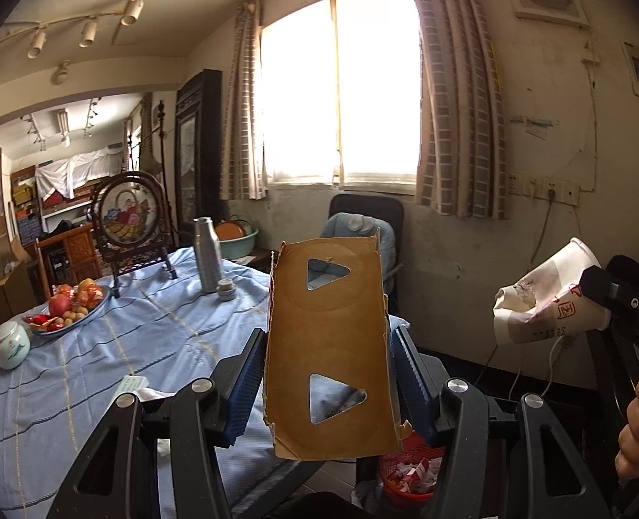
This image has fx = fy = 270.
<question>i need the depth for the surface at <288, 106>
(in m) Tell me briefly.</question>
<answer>Maybe 1.415 m.</answer>
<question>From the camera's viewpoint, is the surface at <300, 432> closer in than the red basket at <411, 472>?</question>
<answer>Yes</answer>
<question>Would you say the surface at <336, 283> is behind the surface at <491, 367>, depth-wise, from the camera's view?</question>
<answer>No</answer>
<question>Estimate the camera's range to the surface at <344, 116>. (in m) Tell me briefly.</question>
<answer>1.209 m from the camera.</answer>
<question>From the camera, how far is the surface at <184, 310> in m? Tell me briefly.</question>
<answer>It's 0.580 m away.</answer>
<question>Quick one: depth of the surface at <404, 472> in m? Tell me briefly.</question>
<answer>Looks like 0.501 m.</answer>
